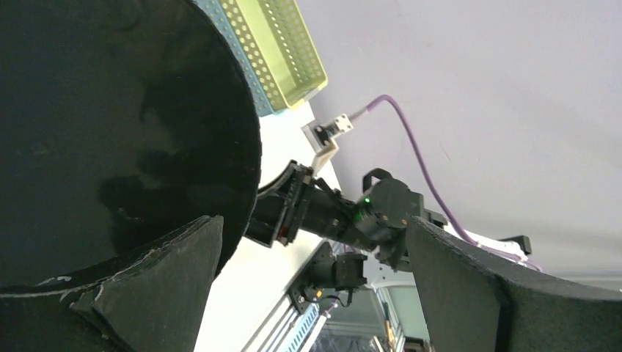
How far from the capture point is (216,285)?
52.3 centimetres

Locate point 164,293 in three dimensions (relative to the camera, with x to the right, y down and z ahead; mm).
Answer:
(-44, 34, 93)

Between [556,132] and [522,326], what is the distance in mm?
815

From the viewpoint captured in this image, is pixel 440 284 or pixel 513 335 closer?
pixel 513 335

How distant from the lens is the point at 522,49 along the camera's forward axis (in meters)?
0.671

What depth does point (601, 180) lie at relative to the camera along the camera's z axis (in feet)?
2.273

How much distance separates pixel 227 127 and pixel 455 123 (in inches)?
29.47

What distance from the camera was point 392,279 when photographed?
2.059ft

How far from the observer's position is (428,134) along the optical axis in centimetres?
82.9

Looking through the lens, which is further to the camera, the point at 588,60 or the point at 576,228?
the point at 576,228

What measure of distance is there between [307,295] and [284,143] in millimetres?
350

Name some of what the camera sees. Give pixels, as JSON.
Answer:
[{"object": "container", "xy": [110, 111]}]

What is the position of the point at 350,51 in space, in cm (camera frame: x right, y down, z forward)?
(9.4, -33.7, 84.0)

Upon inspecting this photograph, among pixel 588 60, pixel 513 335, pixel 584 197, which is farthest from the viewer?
pixel 584 197

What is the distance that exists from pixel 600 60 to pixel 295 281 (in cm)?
76.1

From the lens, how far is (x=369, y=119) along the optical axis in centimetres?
88.9

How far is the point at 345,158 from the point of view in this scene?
973 mm

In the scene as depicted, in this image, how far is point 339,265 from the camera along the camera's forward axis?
0.688m
